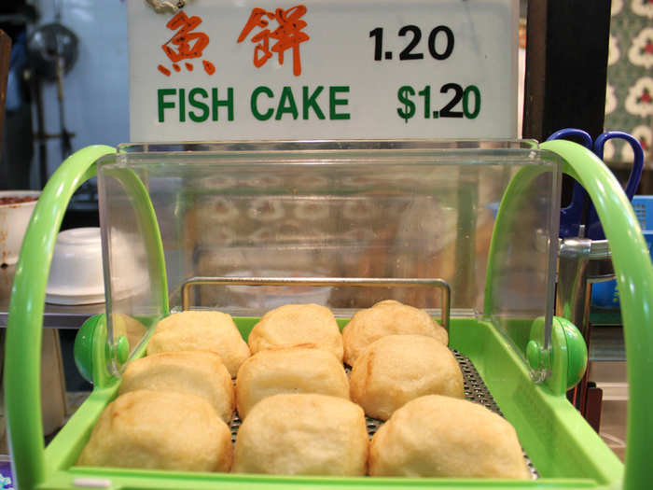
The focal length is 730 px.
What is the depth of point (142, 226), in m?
0.45
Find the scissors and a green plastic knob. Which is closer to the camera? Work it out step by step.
Scissors: at (579, 192), depth ≈ 47.8 cm
Green plastic knob: at (574, 352), depth ≈ 37.4 cm
Comparison: 37.4 < 47.8
Closer to the camera: green plastic knob
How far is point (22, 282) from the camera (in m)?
0.32
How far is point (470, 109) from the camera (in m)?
0.49
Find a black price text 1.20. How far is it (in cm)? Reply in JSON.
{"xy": [413, 45], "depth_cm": 48.7}
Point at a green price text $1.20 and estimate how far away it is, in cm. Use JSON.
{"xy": [448, 110], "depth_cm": 48.9}
